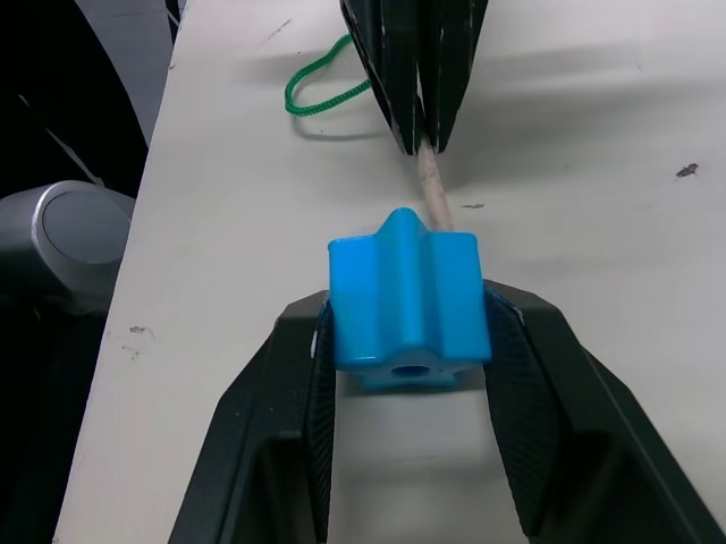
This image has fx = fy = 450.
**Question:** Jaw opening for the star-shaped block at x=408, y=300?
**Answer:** Around 3.0 centimetres.

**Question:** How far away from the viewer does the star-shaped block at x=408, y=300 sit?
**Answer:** Around 7.7 centimetres.

